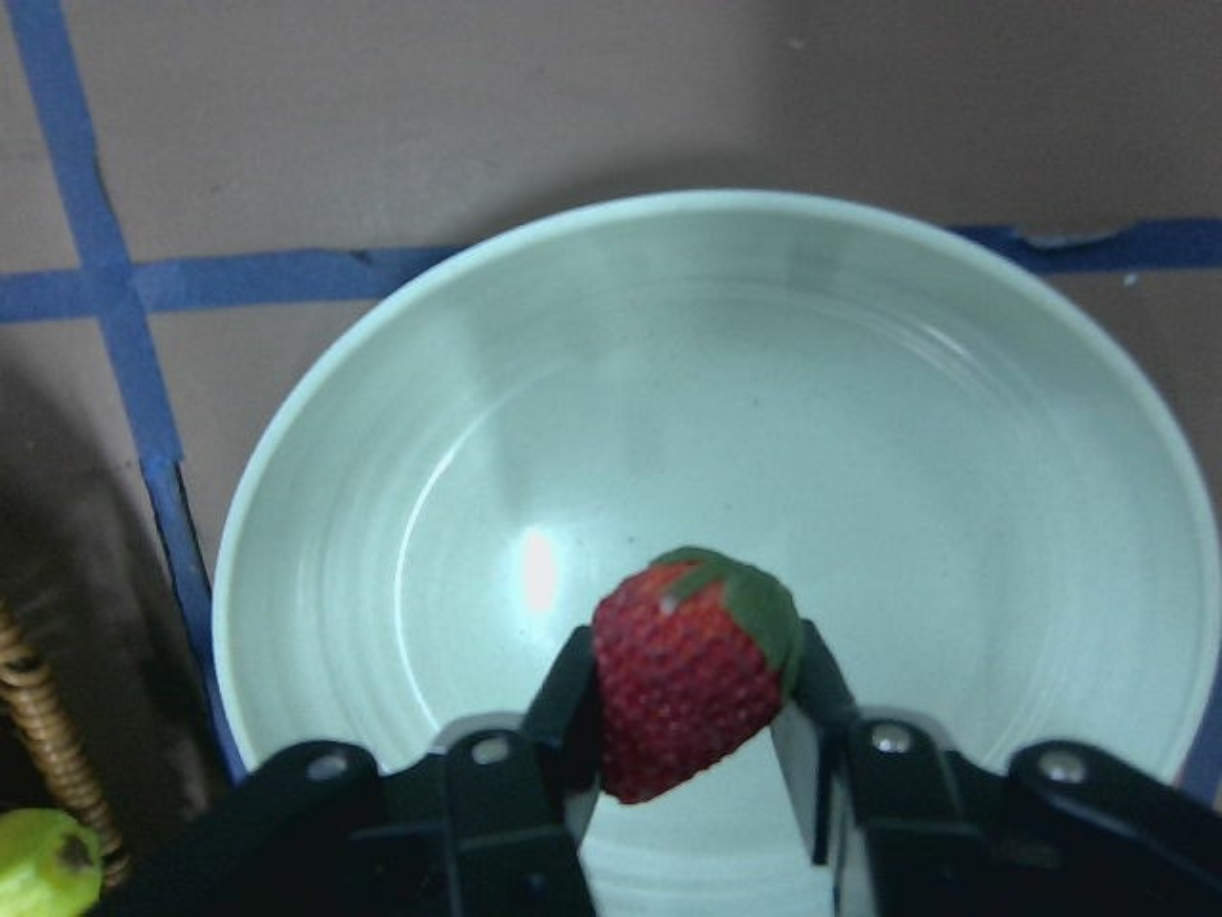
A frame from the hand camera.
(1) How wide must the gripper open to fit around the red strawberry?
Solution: 31 mm
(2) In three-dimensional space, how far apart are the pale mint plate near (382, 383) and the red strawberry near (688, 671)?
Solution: 78 mm
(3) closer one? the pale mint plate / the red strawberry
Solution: the red strawberry
